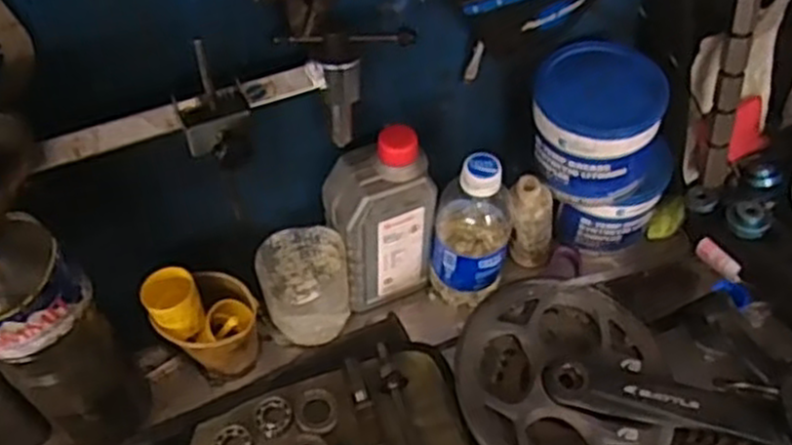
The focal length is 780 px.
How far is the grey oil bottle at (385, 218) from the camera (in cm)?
64.7
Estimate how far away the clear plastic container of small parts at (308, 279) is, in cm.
65.5
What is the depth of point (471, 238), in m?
0.626
